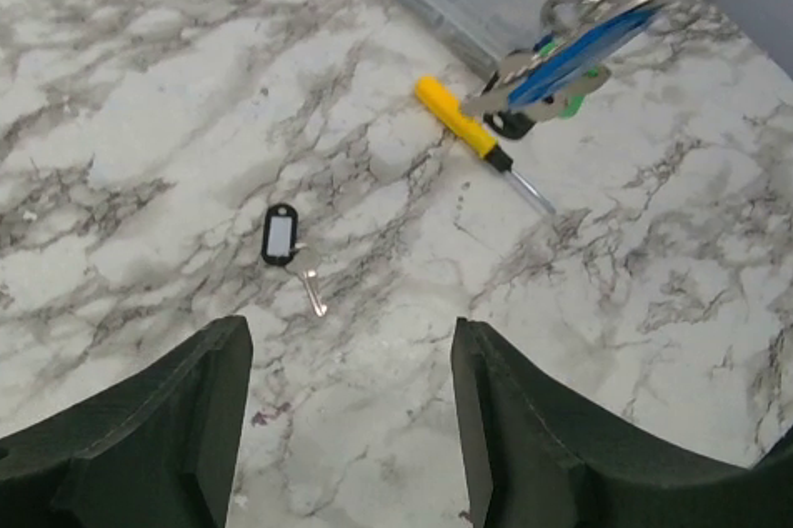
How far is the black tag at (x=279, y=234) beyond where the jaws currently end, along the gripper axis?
approx. 21.0 centimetres
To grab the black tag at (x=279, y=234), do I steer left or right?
left
